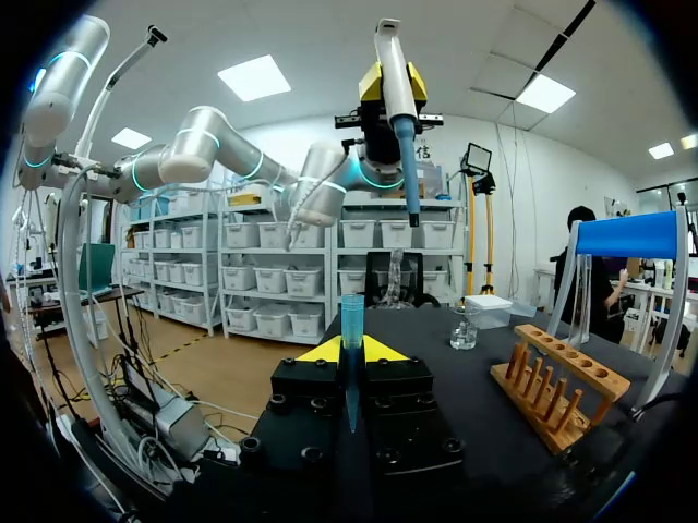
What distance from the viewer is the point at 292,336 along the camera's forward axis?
2017 mm

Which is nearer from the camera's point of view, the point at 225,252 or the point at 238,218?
the point at 225,252

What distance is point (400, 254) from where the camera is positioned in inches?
66.27

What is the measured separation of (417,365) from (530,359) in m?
0.418

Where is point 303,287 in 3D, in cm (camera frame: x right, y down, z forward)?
(-42.0, 27.3, 191.6)

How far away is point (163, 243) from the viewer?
218.2 centimetres

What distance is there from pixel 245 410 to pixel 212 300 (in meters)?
1.558

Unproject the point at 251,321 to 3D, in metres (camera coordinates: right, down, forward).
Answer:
(-0.991, 0.653, 2.023)

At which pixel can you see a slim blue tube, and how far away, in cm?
(352,326), 10.6 cm

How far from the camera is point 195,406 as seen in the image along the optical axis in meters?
0.630

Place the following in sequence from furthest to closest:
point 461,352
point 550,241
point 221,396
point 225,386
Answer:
point 550,241 > point 225,386 > point 221,396 > point 461,352

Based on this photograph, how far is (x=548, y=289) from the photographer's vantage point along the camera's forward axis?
6.801 feet

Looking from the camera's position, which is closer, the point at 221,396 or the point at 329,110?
the point at 221,396

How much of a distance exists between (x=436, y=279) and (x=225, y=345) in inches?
81.52

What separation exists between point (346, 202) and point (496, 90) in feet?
6.736

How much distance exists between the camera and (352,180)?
0.430 m

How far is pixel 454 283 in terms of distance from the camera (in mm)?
2173

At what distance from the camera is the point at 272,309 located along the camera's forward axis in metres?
2.128
